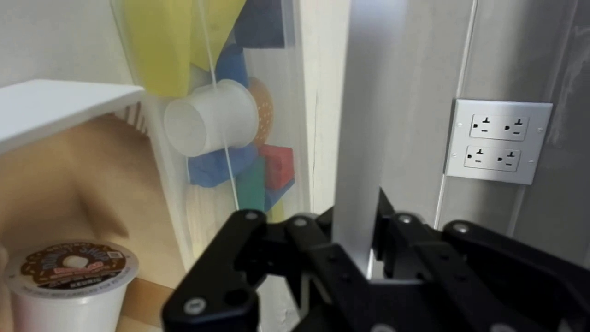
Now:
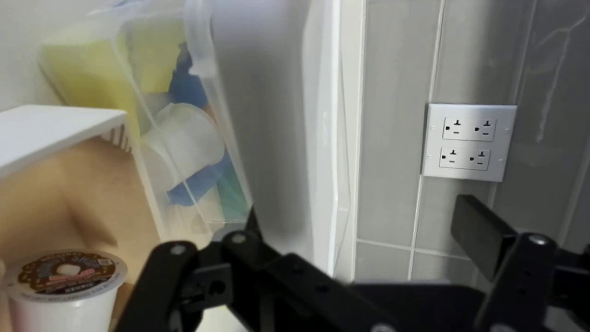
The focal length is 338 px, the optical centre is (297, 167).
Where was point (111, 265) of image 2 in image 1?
[121, 259]
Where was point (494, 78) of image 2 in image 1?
[529, 74]
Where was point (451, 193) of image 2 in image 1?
[475, 195]
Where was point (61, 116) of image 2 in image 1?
[70, 91]
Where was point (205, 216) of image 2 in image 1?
[220, 208]
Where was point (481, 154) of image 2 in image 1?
[510, 154]
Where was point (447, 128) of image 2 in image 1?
[475, 126]
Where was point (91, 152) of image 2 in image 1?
[102, 132]
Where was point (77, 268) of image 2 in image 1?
[85, 261]
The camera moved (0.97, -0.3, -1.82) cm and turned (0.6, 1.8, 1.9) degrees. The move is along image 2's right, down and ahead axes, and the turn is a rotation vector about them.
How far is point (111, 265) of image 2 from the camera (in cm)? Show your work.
Same point in image 1: (121, 259)
Lens distortion: small
Without the rotation = (121, 259) rotated by (-0.6, -1.8, -1.9) degrees = (110, 271)
Shift in y = 271 - 265 = 6 px, too small to triangulate
Estimated depth ≈ 17.8 cm
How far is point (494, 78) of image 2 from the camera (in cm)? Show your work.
Same point in image 1: (529, 74)
Lens distortion: small
Without the rotation = (529, 74) rotated by (-0.6, -1.8, -1.9) degrees = (510, 72)
Shift in x = 510 - 494 = 16 px
Pixels from centre = 510 - 297 = 213 px
Depth = (focal length × move right - pixels from centre × move ahead) / shift = (338 × 0.97 - 213 × (-1.82)) / 16 = (327.86 - (-387.66)) / 16 = 715.52 / 16 = 44.7 cm
